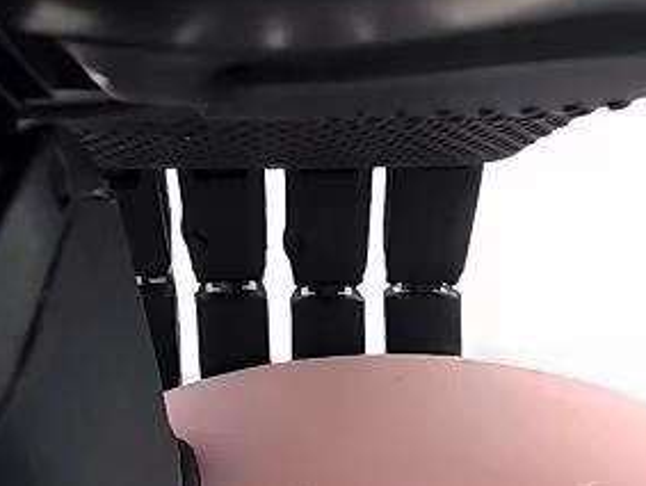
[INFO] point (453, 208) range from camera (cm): 11.6
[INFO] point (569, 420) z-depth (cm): 10.5
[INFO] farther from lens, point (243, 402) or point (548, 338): point (548, 338)
